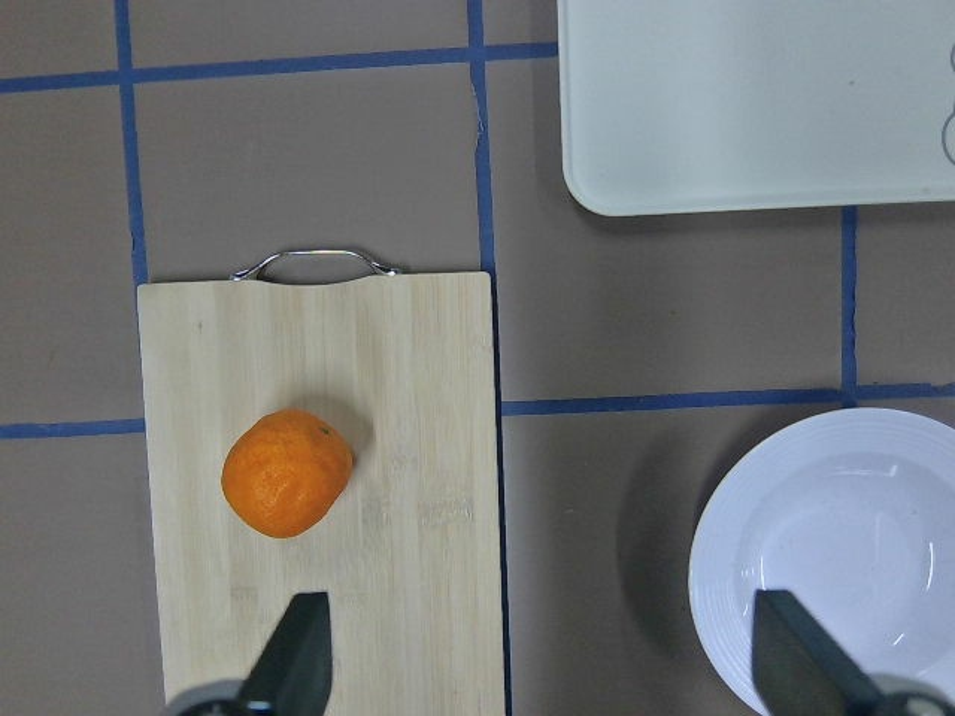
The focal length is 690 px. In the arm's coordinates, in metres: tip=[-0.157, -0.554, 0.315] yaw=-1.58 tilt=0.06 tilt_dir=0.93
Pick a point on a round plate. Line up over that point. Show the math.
Round plate: at (833, 513)
Where the gripper would land: (520, 409)
Gap right in the image ≈ 0.213 m
Gap up in the image ≈ -0.072 m
Image right, in the arm's axes = (cos(yaw), sin(yaw)) = (cos(-1.58), sin(-1.58)) = (-0.009, -1.000)
Image up, in the arm's axes = (-sin(yaw), cos(yaw)) = (1.000, -0.009)
Move = gap right · image right + gap up · image up = 0.213 · (-0.009, -1.000) + (-0.072) · (1.000, -0.009) = (-0.074, -0.212) m
New position = tip + move = (-0.157, -0.554) + (-0.074, -0.212) = (-0.231, -0.766) m
Distance to move = √((-0.074)² + (-0.212)²) = 0.225 m
Lined up before moving (within 0.02 m)? 0.225 ≥ 0.02, so no
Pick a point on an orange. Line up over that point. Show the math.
Orange: at (287, 469)
Where the gripper would land: (520, 409)
Gap right in the image ≈ -0.143 m
Gap up in the image ≈ -0.026 m
Image right, in the arm's axes = (cos(yaw), sin(yaw)) = (cos(-1.58), sin(-1.58)) = (-0.009, -1.000)
Image up, in the arm's axes = (-sin(yaw), cos(yaw)) = (1.000, -0.009)
Move = gap right · image right + gap up · image up = -0.143 · (-0.009, -1.000) + (-0.026) · (1.000, -0.009) = (-0.025, 0.143) m
New position = tip + move = (-0.157, -0.554) + (-0.025, 0.143) = (-0.182, -0.411) m
Distance to move = √((-0.025)² + 0.143²) = 0.145 m
Lined up before moving (within 0.02 m)? 0.145 ≥ 0.02, so no
